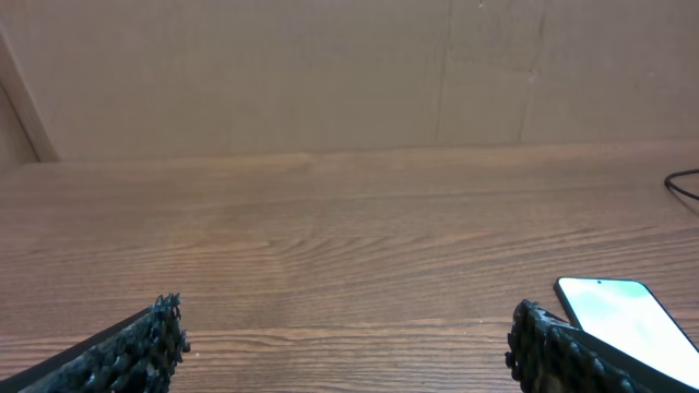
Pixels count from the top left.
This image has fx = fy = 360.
Input: Operator check: the phone left or right of TCP? Reply in plain English.
Output: Right.
Input: Tell me how much farther the gripper must advance to line up with the phone. [cm] Reply in plain English.
Output: Something like 15.3 cm.
